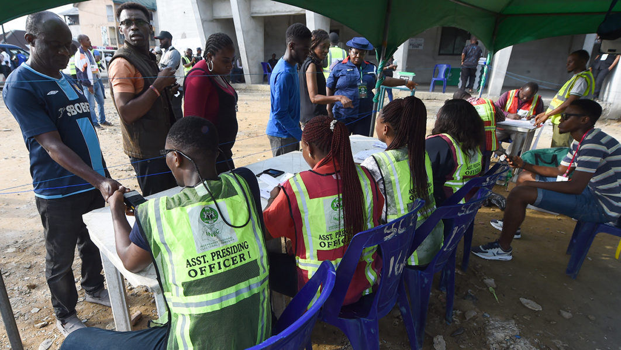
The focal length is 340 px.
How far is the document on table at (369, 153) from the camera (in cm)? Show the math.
Edge pixels: (355, 162), (380, 148)
Real size ≈ 23.7 cm
Size in pixels = √((380 − 355)² + (162 − 148)²) = 29 px
Distance from the camera = focal length × real size / size in pixels = 340 × 23.7 / 29 = 277.9 cm
